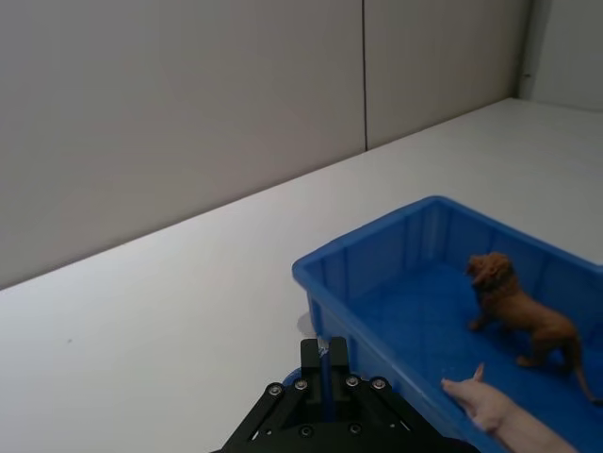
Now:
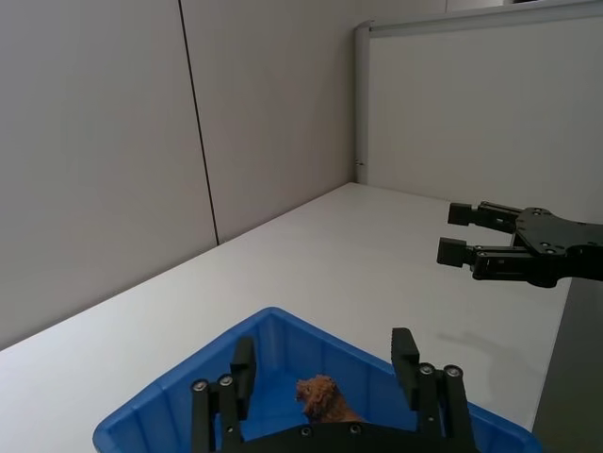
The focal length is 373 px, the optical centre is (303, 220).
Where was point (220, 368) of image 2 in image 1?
[387, 240]
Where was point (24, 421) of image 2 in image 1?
[223, 263]
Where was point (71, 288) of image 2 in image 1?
[245, 172]
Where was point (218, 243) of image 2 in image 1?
[366, 148]
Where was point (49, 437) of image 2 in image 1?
[242, 277]
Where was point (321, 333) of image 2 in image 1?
[492, 222]
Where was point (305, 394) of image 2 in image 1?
[477, 267]
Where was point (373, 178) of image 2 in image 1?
[539, 94]
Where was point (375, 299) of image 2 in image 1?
[539, 211]
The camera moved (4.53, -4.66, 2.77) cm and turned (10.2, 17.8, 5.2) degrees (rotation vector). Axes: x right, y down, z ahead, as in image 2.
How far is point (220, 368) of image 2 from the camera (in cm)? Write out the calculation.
In image 1: (387, 240)
Lens distortion: small
Without the rotation = (387, 240) rotated by (-10.2, -17.8, -5.2) degrees = (275, 305)
Shift in y = 305 - 368 = -63 px
Pixels from centre = 305 - 220 = 85 px
Depth = (focal length × move down - pixels from centre × move ahead) / shift = (373 × (-4.66) - 85 × 2.77) / (-63) = (-1738.18 - 235.45) / (-63) = -1973.63 / (-63) = 31.3 cm
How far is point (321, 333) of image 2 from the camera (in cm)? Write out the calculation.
In image 1: (492, 222)
Lens distortion: small
Without the rotation = (492, 222) rotated by (-10.2, -17.8, -5.2) degrees = (366, 275)
Shift in y = 275 - 333 = -58 px
Pixels from centre = 275 - 220 = 55 px
Depth = (focal length × move down - pixels from centre × move ahead) / shift = (373 × (-4.66) - 55 × 2.77) / (-58) = (-1738.18 - 152.35) / (-58) = -1890.53 / (-58) = 32.6 cm
